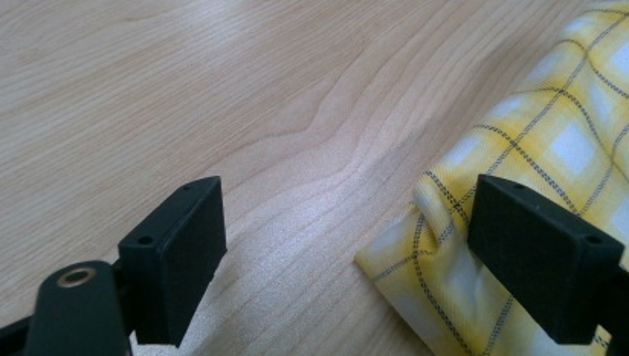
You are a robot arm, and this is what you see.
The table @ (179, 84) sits 15.1 cm from the camera.
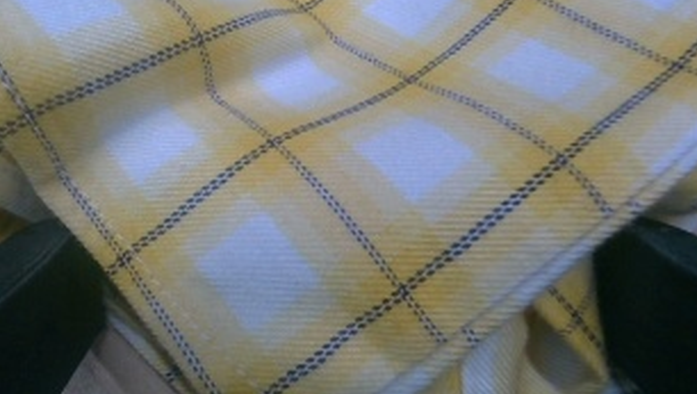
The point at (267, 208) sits 7.4 cm from the camera.
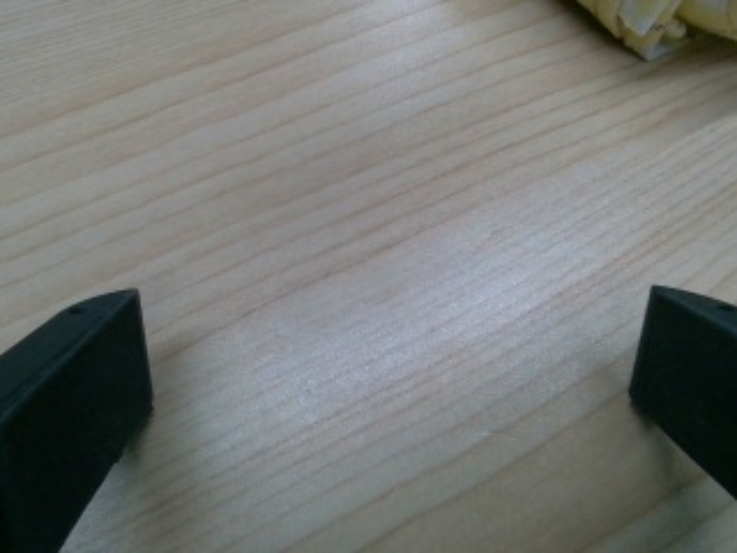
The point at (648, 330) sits 8.4 cm from the camera.
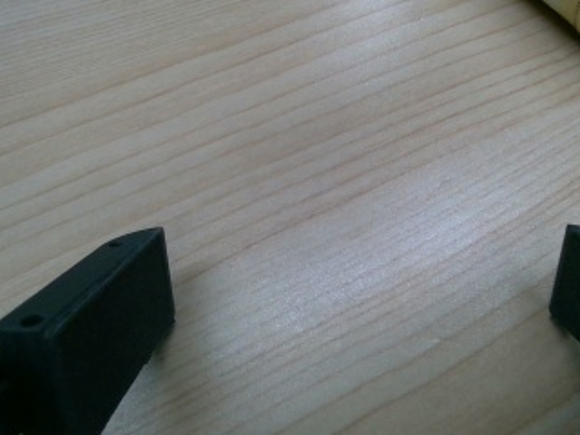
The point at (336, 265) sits 10.1 cm from the camera.
